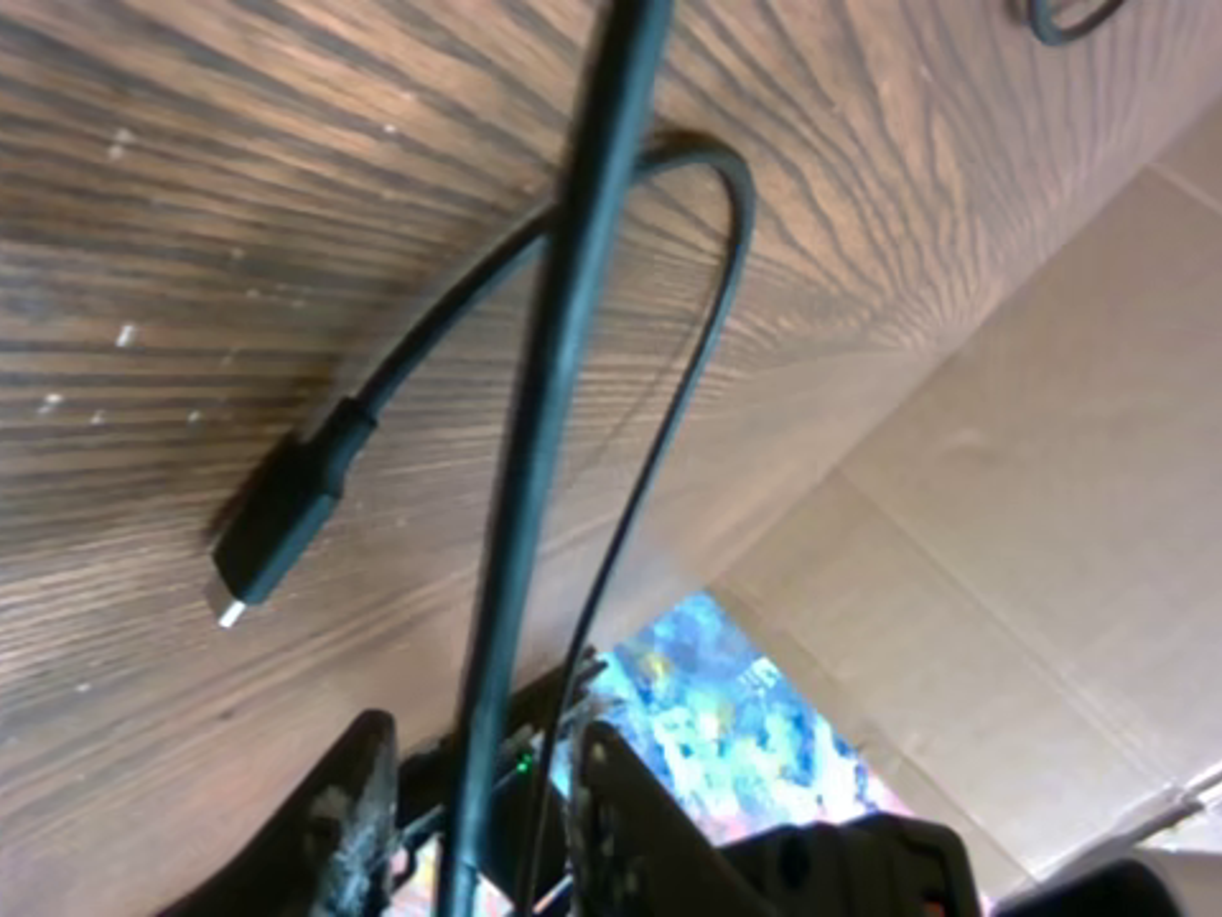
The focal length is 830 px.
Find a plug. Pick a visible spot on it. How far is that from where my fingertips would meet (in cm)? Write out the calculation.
Where the fingertips would meet: pixel (485, 753), depth ≈ 9.5 cm
Plug: pixel (291, 500), depth ≈ 12.5 cm
Forward = object depth − fingertip depth = 12.5 − 9.5 = 3.0 cm
Right of the fingertips ≈ -3.0 cm
Down from the fingertips ≈ -2.8 cm
Total distance = √(forward² + right² + down²) = √(3.0² + (-3.0)² + (-2.8)²) = 5.1 cm
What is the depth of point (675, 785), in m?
1.068
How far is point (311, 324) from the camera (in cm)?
10.8
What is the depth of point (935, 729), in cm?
87.7
